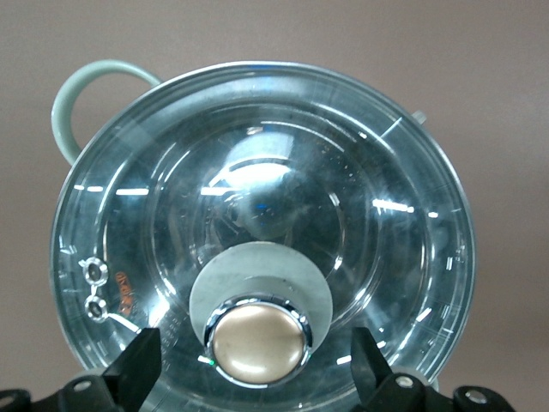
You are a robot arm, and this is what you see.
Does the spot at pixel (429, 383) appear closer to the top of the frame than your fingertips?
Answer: No.
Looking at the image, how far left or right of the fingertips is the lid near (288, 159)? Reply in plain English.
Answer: Compared with the fingertips, the lid sits off to the side by 1.7 centimetres to the right.
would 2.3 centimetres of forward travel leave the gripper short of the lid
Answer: Yes
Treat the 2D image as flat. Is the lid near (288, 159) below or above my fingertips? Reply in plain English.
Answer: In the 2D image, the lid near (288, 159) is above the fingertips.
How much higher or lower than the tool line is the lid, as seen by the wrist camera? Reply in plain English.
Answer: In the gripper frame, the vertical correction needed to align with the lid is 8.9 centimetres up.
